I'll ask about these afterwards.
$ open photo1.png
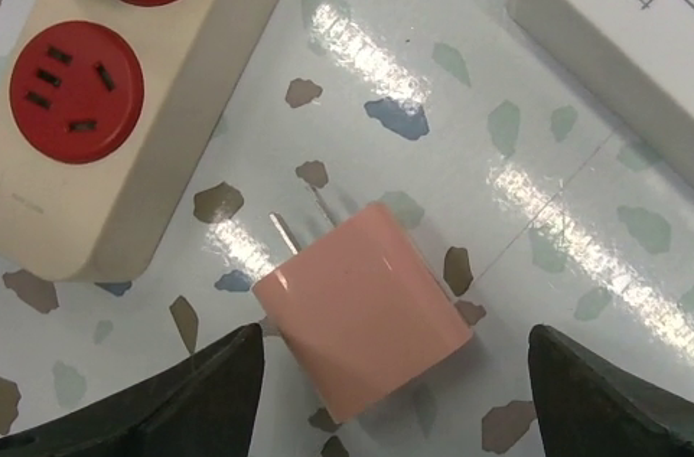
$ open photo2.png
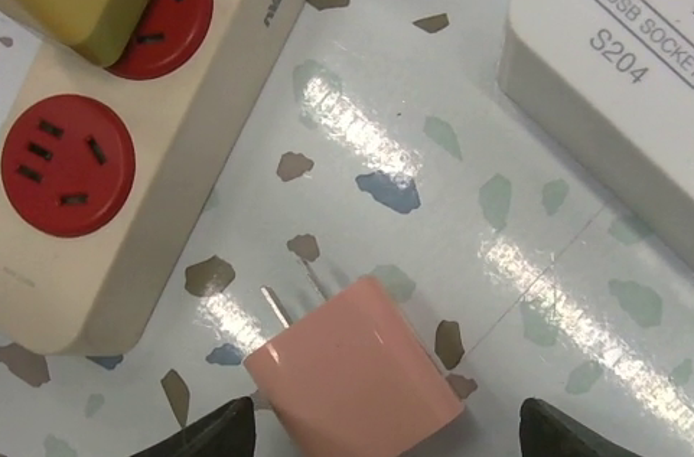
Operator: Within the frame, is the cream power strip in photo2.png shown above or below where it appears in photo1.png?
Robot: below
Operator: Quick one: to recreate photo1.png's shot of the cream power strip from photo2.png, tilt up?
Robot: no
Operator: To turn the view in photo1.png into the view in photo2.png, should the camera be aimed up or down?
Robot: up
